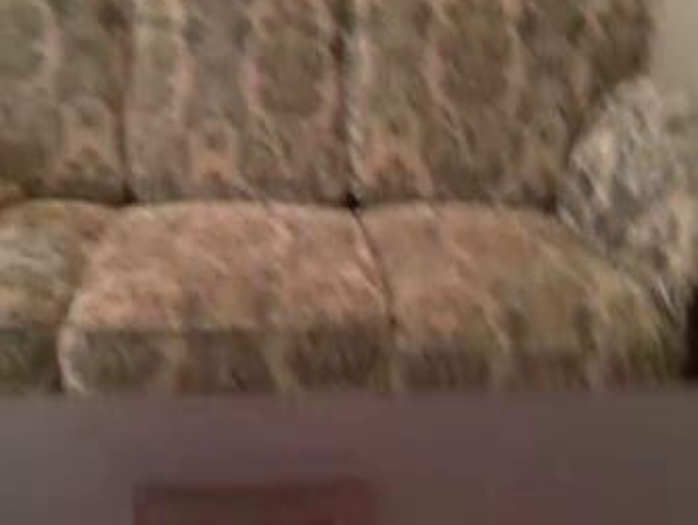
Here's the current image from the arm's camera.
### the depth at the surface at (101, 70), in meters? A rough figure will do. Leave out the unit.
1.63

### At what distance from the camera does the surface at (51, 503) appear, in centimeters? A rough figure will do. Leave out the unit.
61

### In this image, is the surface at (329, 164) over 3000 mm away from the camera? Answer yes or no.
No.

